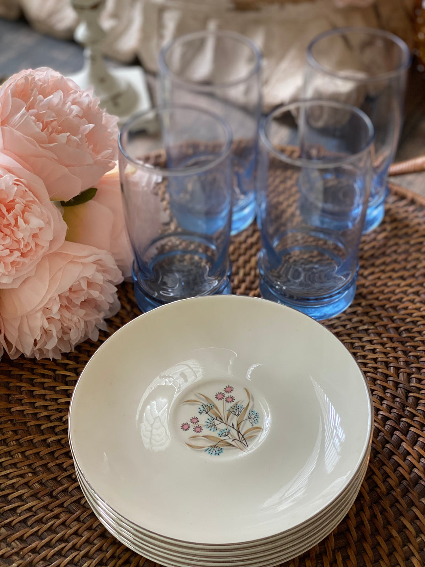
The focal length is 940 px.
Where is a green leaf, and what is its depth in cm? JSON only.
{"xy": [80, 198], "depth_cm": 55.3}
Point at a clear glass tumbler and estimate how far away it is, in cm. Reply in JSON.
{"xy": [313, 203], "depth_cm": 62.0}
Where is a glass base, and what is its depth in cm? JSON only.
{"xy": [156, 302], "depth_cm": 56.9}
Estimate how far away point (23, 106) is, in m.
0.50
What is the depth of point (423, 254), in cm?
61.3
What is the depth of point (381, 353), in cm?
54.9
